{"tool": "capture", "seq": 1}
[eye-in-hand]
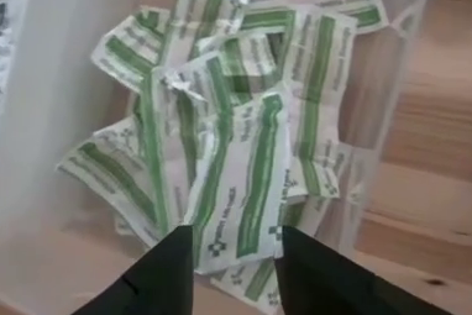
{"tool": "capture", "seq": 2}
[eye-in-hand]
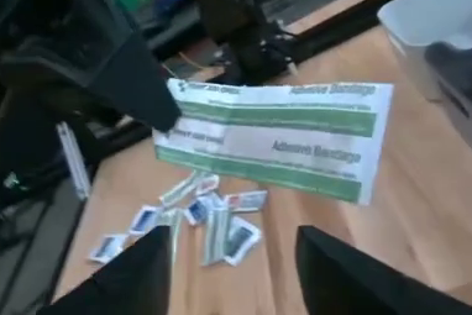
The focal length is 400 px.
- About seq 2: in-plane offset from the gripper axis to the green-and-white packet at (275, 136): 1.4 centimeters to the right / 1.9 centimeters up
